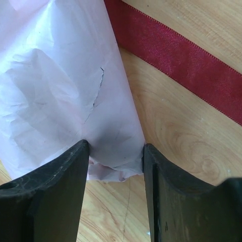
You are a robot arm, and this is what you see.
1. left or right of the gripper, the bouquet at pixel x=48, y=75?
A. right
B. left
B
